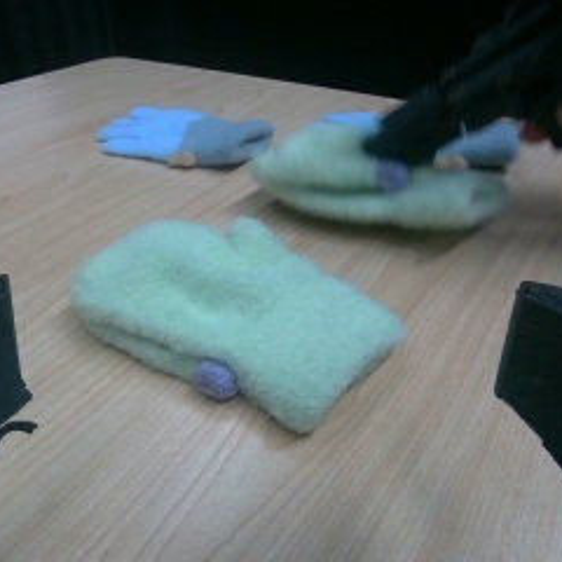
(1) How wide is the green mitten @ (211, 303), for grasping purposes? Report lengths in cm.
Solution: about 11 centimeters
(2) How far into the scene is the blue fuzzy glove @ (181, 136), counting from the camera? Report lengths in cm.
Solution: about 35 centimeters
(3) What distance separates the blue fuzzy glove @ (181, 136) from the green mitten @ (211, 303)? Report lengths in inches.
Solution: about 8 inches
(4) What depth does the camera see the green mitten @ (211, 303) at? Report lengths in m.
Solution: about 0.19 meters
